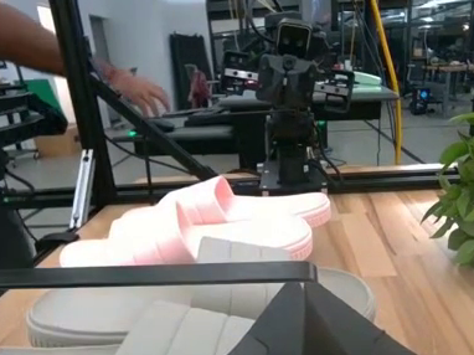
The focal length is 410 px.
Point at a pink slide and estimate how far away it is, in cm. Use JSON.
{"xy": [154, 237], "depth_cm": 37.1}
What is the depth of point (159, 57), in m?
5.42
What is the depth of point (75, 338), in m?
0.27
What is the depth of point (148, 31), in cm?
528.9
